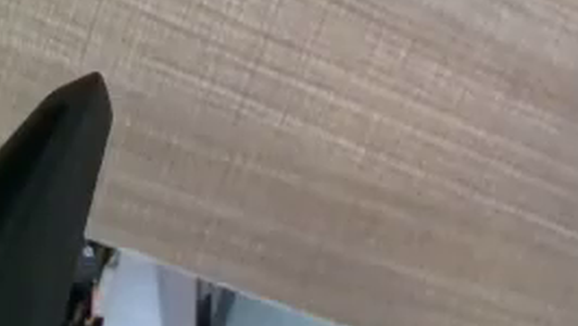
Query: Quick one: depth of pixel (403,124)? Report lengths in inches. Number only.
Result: 9.9
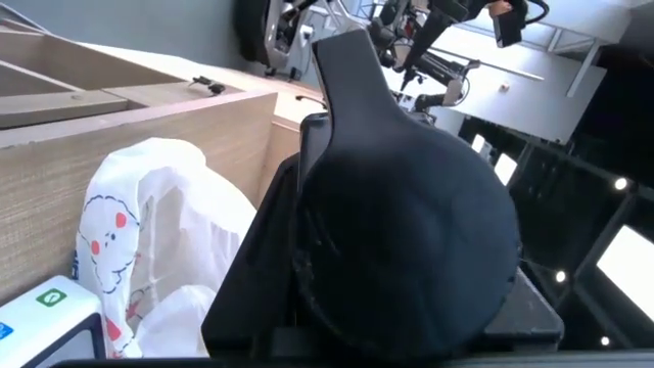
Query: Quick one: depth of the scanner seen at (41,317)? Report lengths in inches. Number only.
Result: 11.2
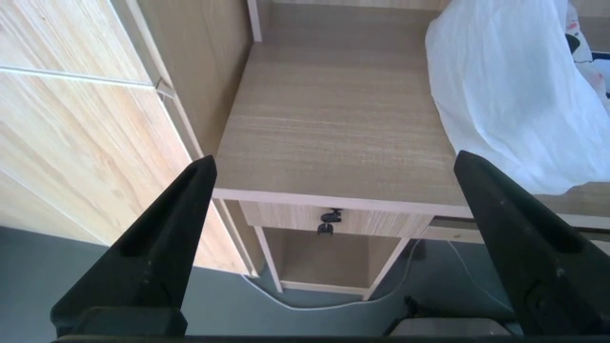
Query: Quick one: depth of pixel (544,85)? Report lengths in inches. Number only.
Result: 12.9
